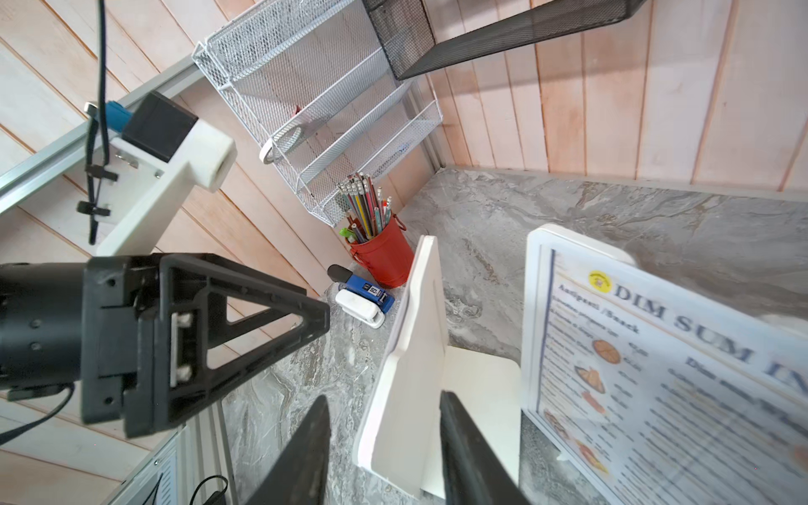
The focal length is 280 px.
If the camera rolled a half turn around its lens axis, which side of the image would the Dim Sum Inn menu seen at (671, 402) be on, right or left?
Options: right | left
left
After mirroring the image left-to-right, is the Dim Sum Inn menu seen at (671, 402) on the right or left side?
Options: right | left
left
